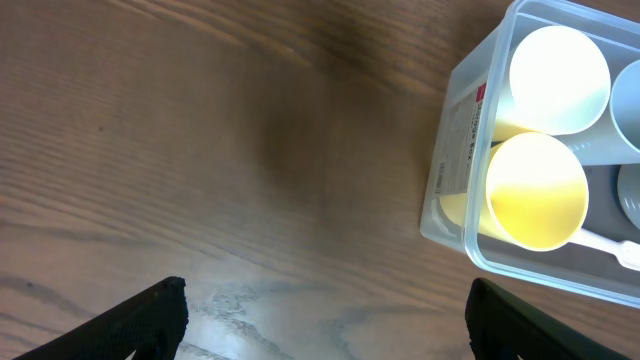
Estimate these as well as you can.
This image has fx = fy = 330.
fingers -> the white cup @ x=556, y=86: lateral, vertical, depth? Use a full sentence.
The fingertips need to go 162 mm right, 32 mm up and 158 mm forward.
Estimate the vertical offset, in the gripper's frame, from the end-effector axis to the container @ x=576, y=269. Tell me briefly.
Move 141 mm down.
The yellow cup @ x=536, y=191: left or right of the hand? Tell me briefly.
For the yellow cup @ x=536, y=191, it's right.
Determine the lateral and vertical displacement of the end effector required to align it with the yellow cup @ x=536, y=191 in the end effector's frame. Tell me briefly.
Shift 160 mm right and 41 mm down.
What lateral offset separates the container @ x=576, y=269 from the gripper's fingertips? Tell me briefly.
That's 244 mm right.
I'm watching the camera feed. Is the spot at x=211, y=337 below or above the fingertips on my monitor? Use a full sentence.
The spot at x=211, y=337 appears below the fingertips in the photo.
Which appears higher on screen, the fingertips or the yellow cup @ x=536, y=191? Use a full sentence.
The yellow cup @ x=536, y=191 is higher in the picture.
